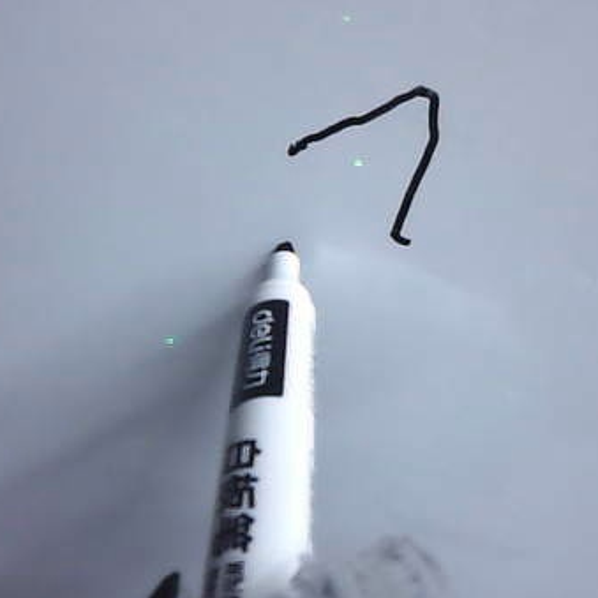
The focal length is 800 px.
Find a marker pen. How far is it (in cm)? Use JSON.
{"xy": [261, 524], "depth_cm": 10.8}
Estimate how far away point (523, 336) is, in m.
0.167
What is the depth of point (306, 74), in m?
0.173
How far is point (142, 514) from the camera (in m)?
0.205
